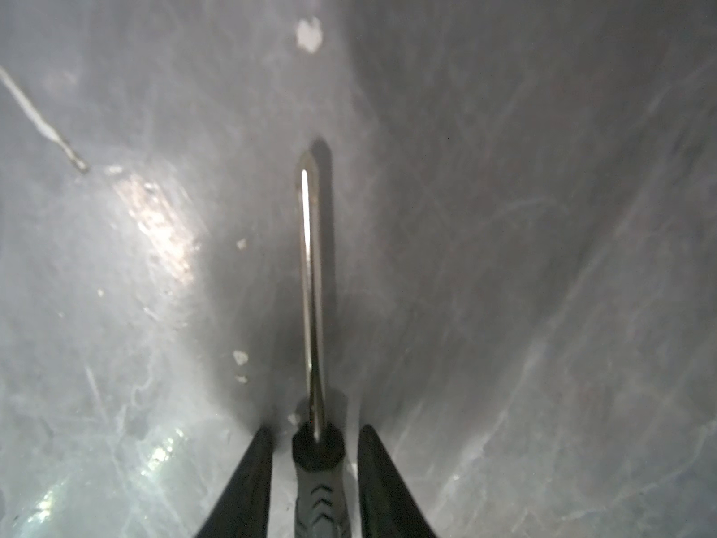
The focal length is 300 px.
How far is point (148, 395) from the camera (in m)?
0.08
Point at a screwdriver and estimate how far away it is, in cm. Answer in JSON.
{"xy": [321, 520], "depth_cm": 8.6}
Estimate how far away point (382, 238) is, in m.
0.07
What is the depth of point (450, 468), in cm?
10.8
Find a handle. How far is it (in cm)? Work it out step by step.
Position in the image: (318, 458)
Opposite edges: (297, 480), (342, 479)
Span in pixels = √((342 - 297)² + (480 - 479)²) = 45 px
Actual span ≈ 1.2 cm
Depth = focal length × actual span / span in pixels = 300 × 1.2 / 45 = 8.0 cm
